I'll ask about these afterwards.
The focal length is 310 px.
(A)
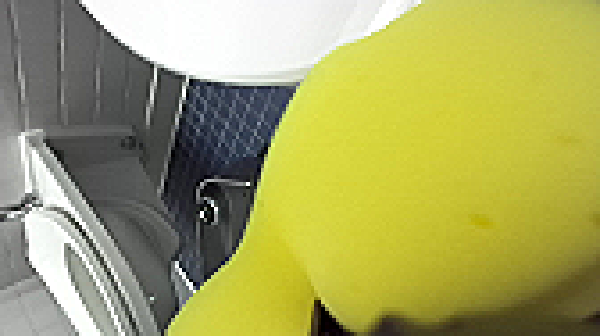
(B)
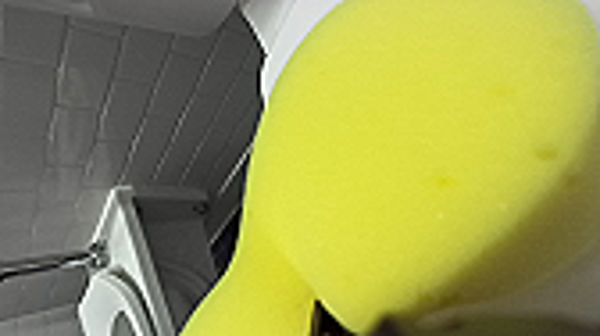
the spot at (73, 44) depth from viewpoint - 20.4 in
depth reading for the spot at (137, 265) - 27.2 in
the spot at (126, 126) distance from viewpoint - 27.0 in
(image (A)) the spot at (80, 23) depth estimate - 27.6 in
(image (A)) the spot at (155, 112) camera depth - 39.6 in
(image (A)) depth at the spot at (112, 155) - 37.9 in
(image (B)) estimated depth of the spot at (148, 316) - 25.6 in
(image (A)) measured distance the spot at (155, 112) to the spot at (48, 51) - 13.3 in
